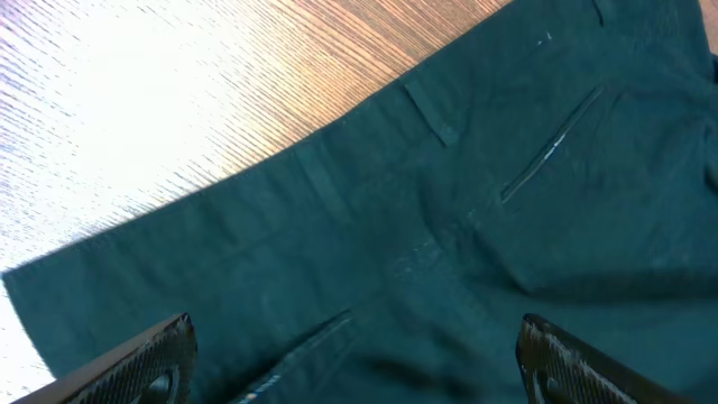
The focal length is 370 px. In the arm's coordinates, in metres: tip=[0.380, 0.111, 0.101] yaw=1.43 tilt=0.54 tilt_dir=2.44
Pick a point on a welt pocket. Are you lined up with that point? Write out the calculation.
Welt pocket: at (293, 382)
Spot straight below the gripper: (296, 261)
Offset right in the picture ≈ -0.002 m
Offset up in the picture ≈ -0.068 m
Picture right, in the arm's axes = (cos(yaw), sin(yaw)) = (cos(1.43), sin(1.43)) = (0.140, 0.990)
Picture up, in the arm's axes = (-sin(yaw), cos(yaw)) = (-0.990, 0.140)
Move = offset right × picture right + offset up × picture up = -0.002 × (0.140, 0.990) + (-0.068) × (-0.990, 0.140) = (0.067, -0.012) m
New position = tip + move = (0.380, 0.111) + (0.067, -0.012) = (0.447, 0.099) m
Length of the move = √(0.067² + (-0.012)²) = 0.068 m
Lined up (within 0.02 m)? 0.068 ≥ 0.02, so no
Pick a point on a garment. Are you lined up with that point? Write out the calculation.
Garment: at (499, 196)
Spot straight below the gripper: (296, 261)
Offset right in the picture ≈ 0.135 m
Offset up in the picture ≈ 0.037 m
Picture right, in the arm's axes = (cos(yaw), sin(yaw)) = (cos(1.43), sin(1.43)) = (0.140, 0.990)
Picture up, in the arm's axes = (-sin(yaw), cos(yaw)) = (-0.990, 0.140)
Move = offset right × picture right + offset up × picture up = 0.135 × (0.140, 0.990) + 0.037 × (-0.990, 0.140) = (-0.018, 0.139) m
New position = tip + move = (0.380, 0.111) + (-0.018, 0.139) = (0.362, 0.250) m
Length of the move = √((-0.018)² + 0.139²) = 0.140 m
Lined up (within 0.02 m)? 0.140 ≥ 0.02, so no
